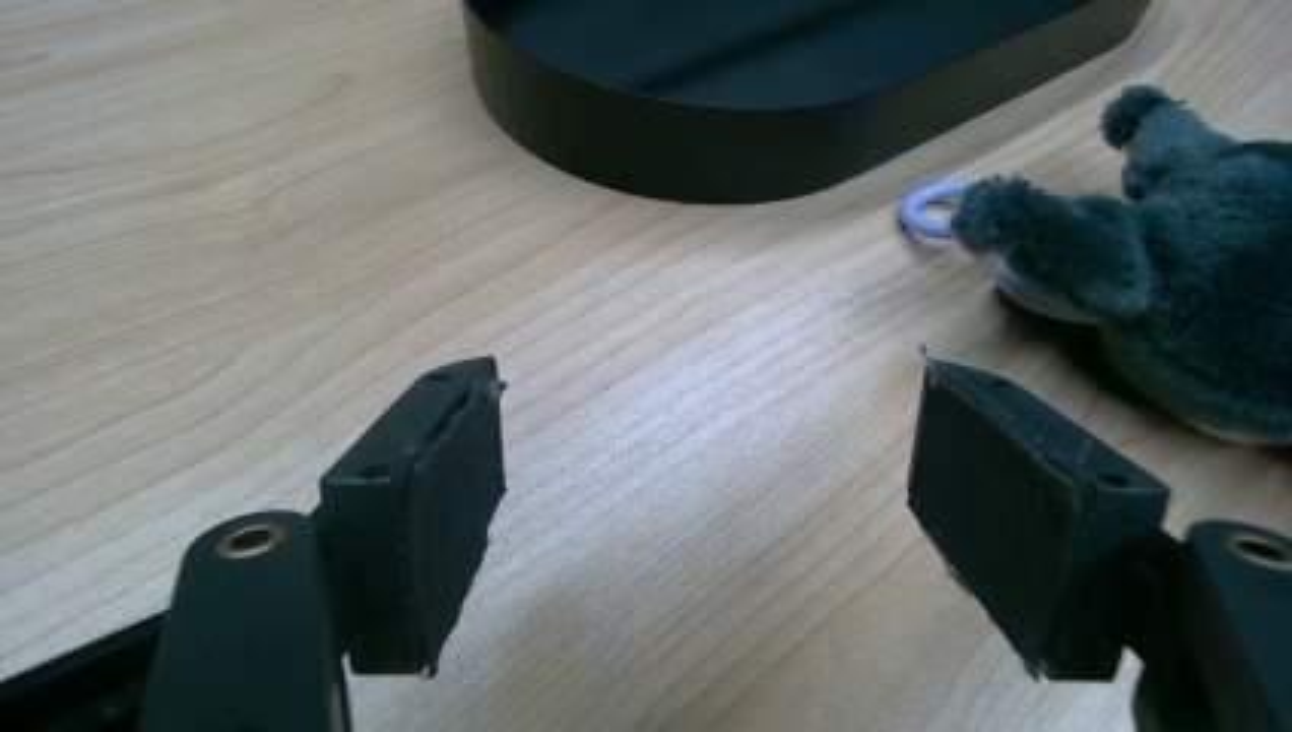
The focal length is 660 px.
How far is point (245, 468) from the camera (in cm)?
13.3
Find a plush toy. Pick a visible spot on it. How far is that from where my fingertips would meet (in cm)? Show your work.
Where the fingertips would meet: pixel (702, 410), depth ≈ 11.4 cm
Plush toy: pixel (1159, 266), depth ≈ 13.2 cm
Ahead = object depth − fingertip depth = 13.2 − 11.4 = 1.8 cm
Right of the fingertips ≈ 9.4 cm
Down from the fingertips ≈ -2.8 cm
Total distance = √(ahead² + right² + down²) = √(1.8² + 9.4² + (-2.8)²) = 10.0 cm
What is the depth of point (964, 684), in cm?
11.8
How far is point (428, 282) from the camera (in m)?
0.16
